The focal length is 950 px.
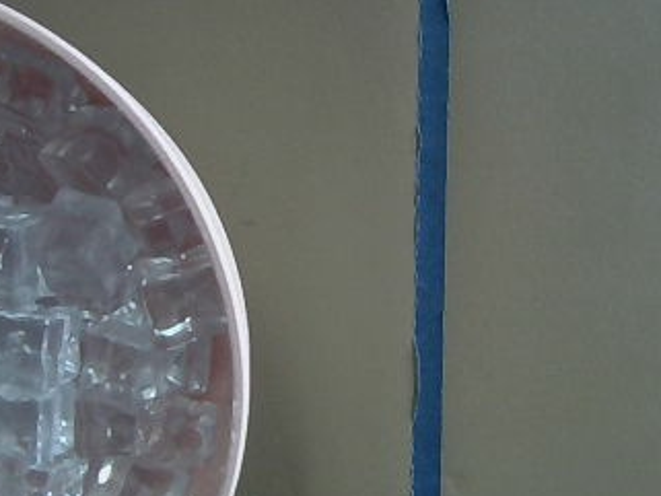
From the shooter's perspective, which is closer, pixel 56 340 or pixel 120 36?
pixel 56 340

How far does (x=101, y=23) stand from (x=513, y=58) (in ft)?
0.46

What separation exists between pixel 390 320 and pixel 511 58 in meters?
0.10

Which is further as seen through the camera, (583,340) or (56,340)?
(583,340)

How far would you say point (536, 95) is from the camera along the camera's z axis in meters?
0.31

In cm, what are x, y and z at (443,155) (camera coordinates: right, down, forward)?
(3.8, -3.1, 31.9)

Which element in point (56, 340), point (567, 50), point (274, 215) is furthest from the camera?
point (274, 215)

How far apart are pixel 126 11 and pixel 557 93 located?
14.7 centimetres

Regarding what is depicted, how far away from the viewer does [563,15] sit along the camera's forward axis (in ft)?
1.01

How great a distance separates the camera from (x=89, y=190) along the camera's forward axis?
283 mm

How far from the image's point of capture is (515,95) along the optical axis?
31.2 centimetres

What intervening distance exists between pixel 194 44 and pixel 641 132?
15.2cm

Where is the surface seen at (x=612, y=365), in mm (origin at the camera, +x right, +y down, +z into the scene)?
(97, 40, 322)

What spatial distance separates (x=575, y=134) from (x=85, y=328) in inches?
6.58

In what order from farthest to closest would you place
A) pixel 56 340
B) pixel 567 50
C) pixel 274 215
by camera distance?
pixel 274 215
pixel 567 50
pixel 56 340

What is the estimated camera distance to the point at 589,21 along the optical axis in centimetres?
30.6

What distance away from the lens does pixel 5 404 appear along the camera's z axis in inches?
11.45

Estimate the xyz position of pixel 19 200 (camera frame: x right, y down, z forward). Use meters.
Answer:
(-0.092, -0.014, 0.290)

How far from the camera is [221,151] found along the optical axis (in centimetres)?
32.8

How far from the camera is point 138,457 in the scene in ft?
0.95

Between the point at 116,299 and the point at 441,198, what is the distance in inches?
4.42

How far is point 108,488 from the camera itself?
0.29 meters

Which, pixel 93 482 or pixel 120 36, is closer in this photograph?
pixel 93 482
